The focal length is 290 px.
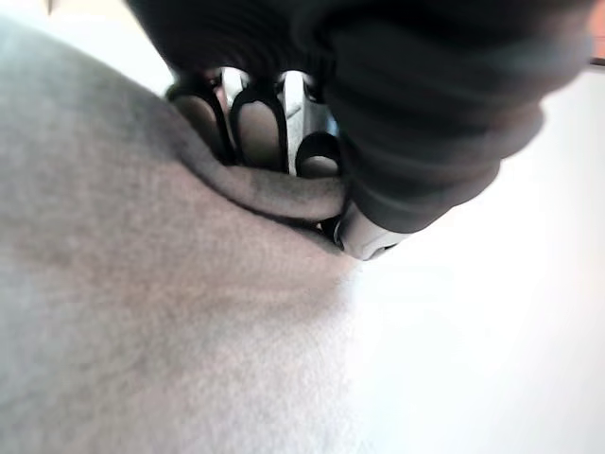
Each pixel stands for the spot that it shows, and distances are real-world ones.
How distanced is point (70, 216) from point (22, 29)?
47mm

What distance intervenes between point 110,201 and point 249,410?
8.1 cm

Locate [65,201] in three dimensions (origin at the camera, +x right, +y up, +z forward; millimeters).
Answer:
(-70, 9, 83)

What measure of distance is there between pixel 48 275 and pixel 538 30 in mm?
128

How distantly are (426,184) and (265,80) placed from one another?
0.164 ft

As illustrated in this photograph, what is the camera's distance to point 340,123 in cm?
6.4

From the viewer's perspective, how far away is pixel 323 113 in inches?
3.64

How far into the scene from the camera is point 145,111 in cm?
7.9

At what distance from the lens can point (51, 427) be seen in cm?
8.6

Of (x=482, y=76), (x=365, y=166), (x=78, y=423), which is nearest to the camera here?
(x=482, y=76)

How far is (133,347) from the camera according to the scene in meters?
0.10

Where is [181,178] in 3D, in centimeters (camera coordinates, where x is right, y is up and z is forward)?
(-3.8, 1.7, 8.5)

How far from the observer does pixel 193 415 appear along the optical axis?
0.345 ft

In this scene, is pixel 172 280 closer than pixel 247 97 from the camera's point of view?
No

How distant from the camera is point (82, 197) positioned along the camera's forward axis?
0.08 metres

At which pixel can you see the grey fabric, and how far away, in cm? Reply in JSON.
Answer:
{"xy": [143, 312], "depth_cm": 10.5}

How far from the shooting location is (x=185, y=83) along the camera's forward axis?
7.9 centimetres

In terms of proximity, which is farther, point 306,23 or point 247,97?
point 247,97
